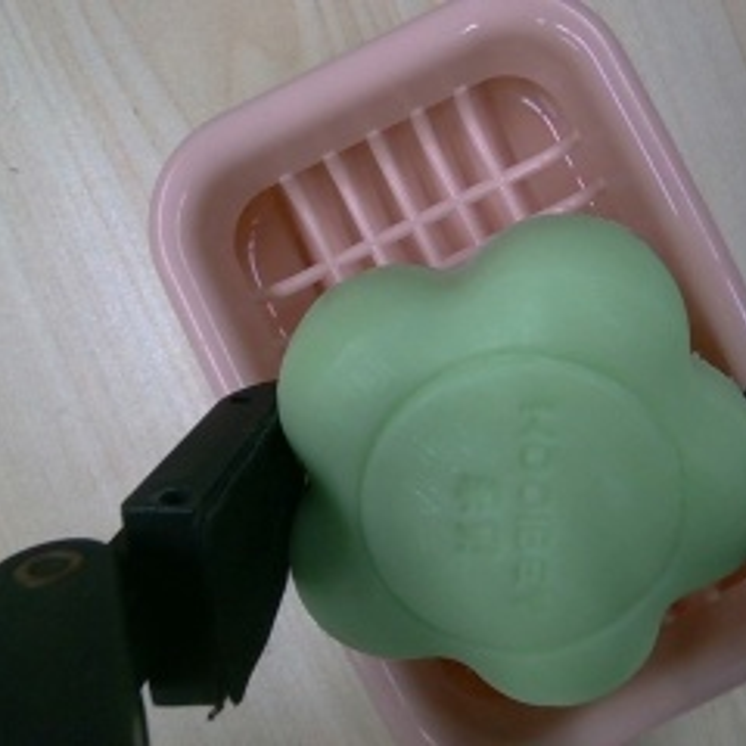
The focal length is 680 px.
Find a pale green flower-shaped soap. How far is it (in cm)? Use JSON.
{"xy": [539, 458], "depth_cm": 7.0}
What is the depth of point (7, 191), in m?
0.141
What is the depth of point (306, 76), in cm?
10.9
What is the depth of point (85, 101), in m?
0.141
